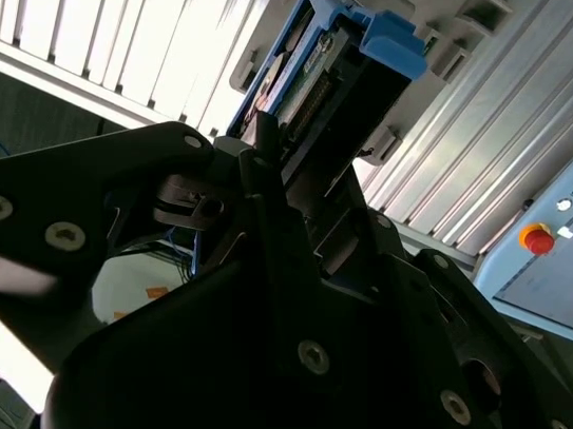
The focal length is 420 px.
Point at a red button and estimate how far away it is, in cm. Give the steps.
Pixel: (538, 240)
Opposite edges: (534, 230), (545, 253)
Apparent size = √((545 − 534)² + (253 − 230)²) = 25 px
Physical size ≈ 2.9 cm
Distance = focal length × physical size / apparent size = 420 × 2.9 / 25 = 48.7 cm
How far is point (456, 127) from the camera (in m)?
0.476
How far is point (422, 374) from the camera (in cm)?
7.2
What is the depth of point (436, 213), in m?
0.537
